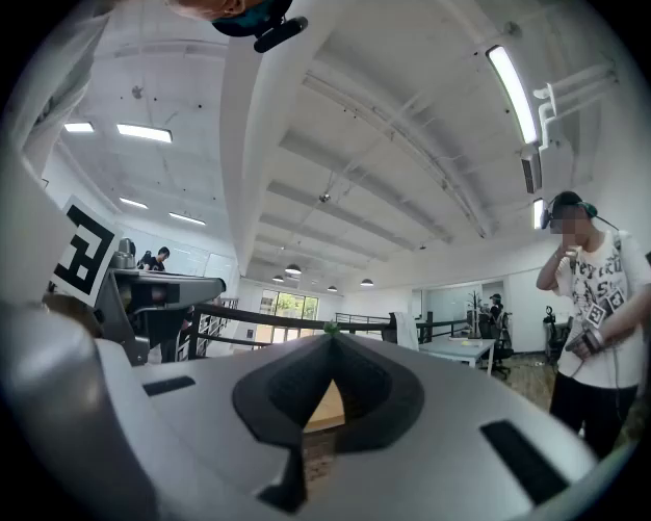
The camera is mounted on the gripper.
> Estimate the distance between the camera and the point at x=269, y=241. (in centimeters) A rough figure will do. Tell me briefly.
About 605 cm from the camera.
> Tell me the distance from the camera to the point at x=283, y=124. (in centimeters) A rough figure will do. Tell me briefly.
Around 192 cm.
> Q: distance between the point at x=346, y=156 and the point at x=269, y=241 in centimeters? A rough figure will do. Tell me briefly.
456 cm
